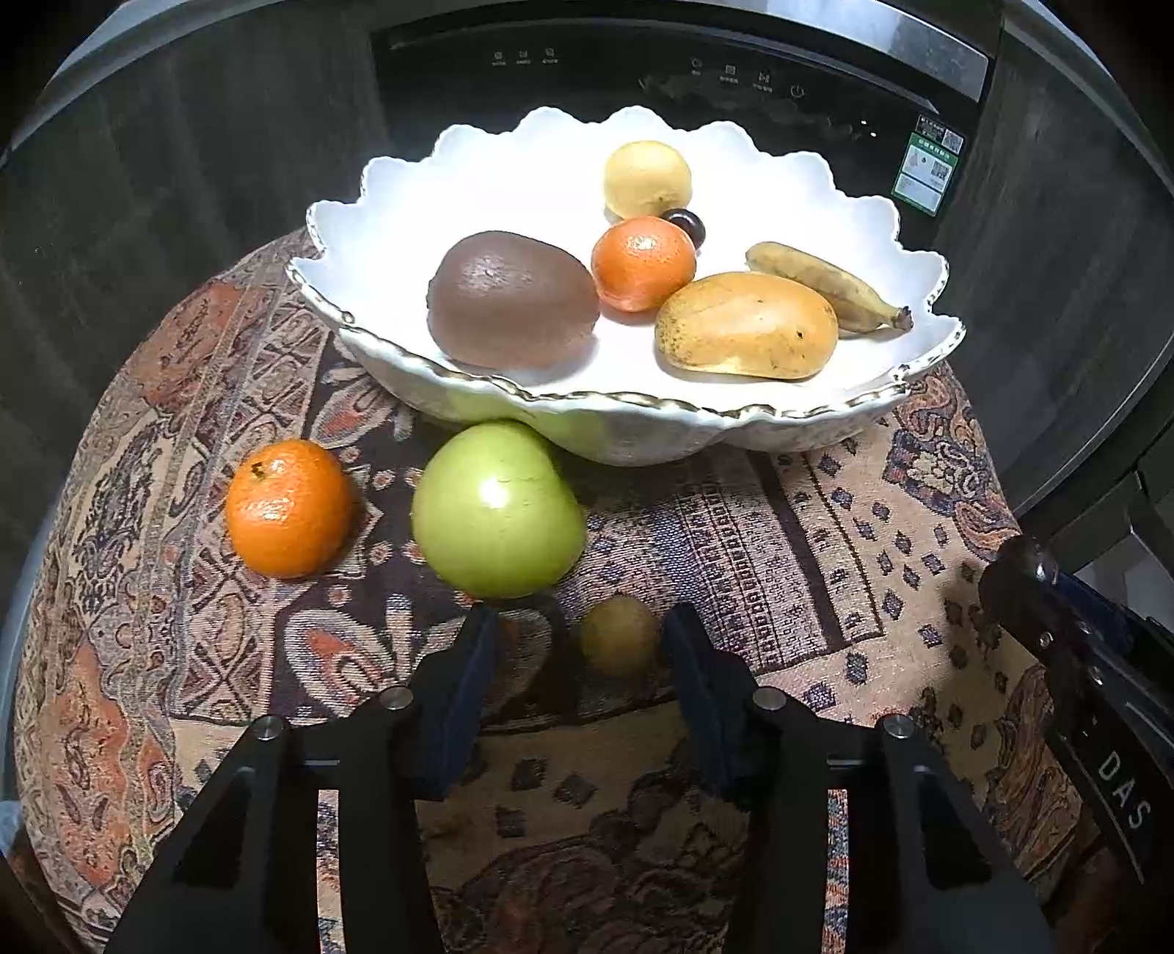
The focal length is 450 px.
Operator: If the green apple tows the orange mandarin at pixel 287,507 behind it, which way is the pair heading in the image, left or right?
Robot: right
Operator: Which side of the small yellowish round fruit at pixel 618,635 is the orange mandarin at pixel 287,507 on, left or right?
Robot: left
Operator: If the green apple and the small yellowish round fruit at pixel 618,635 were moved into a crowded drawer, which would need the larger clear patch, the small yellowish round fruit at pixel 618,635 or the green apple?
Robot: the green apple
